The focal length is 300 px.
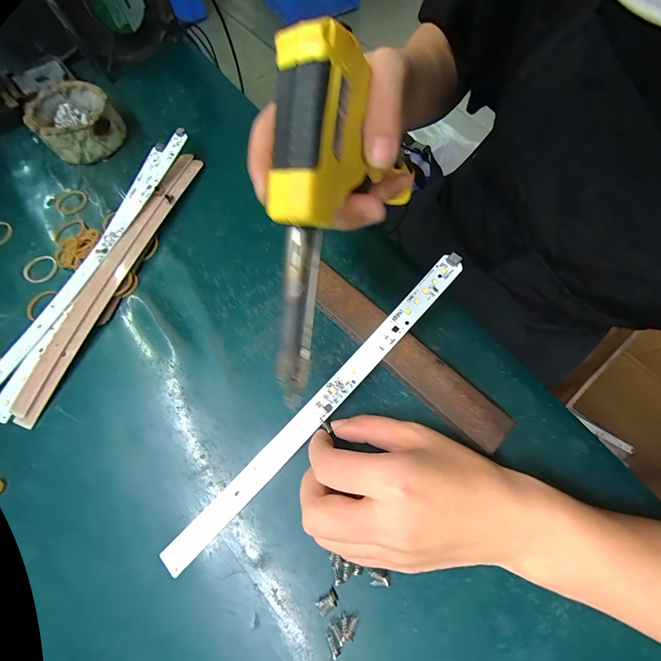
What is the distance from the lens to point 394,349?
221 mm

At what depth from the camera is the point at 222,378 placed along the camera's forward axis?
237 mm

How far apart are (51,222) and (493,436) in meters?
0.460

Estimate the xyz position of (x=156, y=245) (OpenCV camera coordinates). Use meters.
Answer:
(-0.166, -0.081, 0.290)

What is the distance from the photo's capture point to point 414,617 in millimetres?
180

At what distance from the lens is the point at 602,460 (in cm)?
20.3

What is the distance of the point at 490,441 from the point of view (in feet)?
0.649

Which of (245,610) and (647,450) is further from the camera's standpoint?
(647,450)

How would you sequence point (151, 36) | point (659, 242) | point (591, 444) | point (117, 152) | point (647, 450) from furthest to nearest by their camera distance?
point (647, 450), point (151, 36), point (117, 152), point (591, 444), point (659, 242)

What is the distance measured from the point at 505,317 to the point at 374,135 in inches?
11.07

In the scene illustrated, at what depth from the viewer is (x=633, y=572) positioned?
0.489 ft

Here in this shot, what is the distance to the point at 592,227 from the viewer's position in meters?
0.200

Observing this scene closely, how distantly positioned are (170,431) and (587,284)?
0.331 meters

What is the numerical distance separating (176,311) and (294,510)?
18.6cm

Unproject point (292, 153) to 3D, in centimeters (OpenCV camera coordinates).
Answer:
(-1.7, -8.0, 13.7)

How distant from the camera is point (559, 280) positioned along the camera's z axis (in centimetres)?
24.9

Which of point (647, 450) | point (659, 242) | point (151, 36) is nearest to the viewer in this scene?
point (659, 242)

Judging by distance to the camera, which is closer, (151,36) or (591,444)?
(591,444)

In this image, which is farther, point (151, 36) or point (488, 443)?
point (151, 36)

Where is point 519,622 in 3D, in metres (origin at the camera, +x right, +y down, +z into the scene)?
(0.110, 0.169, 0.176)

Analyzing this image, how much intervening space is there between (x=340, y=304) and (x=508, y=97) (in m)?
0.205

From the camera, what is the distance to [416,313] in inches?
8.78

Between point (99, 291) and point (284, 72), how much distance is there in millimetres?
240
